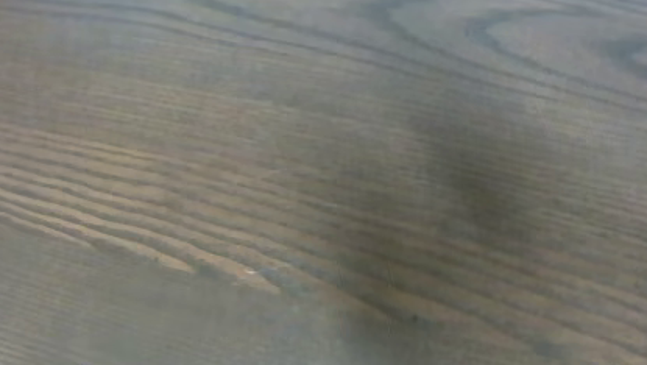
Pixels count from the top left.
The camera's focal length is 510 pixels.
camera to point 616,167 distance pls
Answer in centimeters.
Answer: Roughly 34.9 cm from the viewpoint.
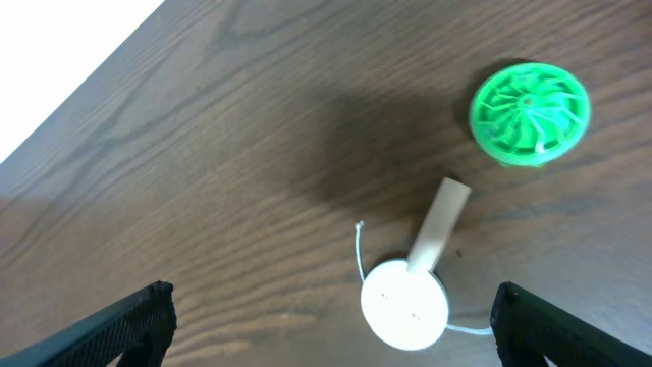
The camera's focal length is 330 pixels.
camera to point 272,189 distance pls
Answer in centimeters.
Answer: Roughly 25.4 cm from the viewpoint.
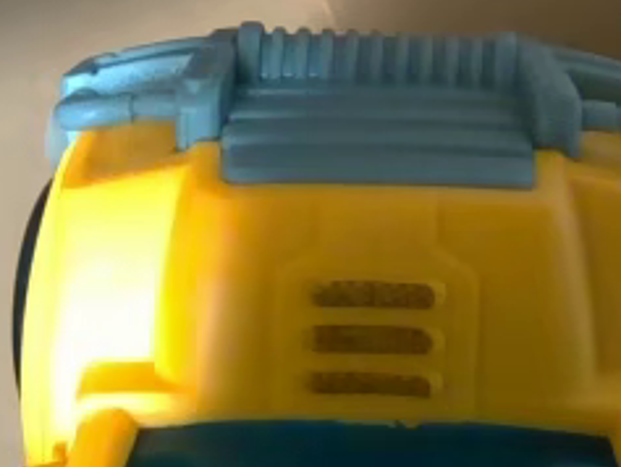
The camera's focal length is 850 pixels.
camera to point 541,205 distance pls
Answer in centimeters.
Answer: Roughly 6.8 cm from the viewpoint.
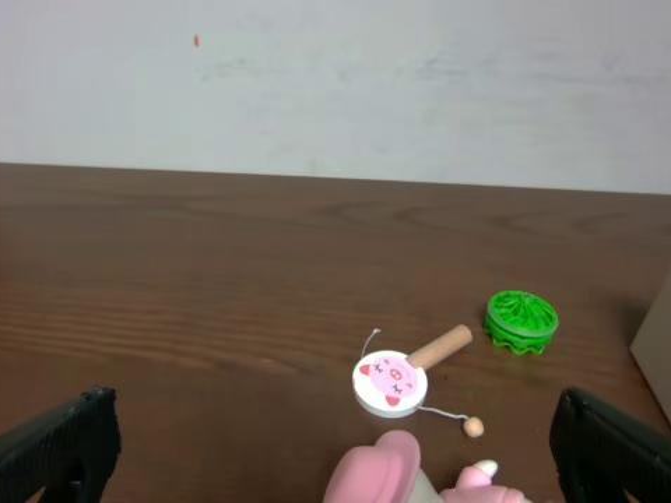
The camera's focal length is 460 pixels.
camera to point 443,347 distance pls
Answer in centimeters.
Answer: Roughly 33.0 cm from the viewpoint.
